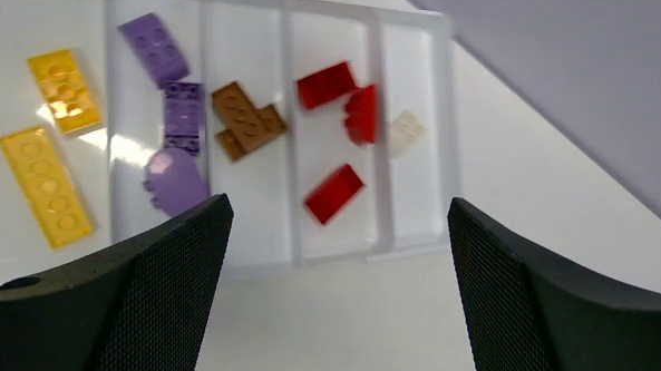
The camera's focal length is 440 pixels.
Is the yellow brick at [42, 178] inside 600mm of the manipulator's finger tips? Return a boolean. True
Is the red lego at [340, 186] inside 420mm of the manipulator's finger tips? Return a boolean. True
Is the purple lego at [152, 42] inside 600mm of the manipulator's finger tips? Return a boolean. True
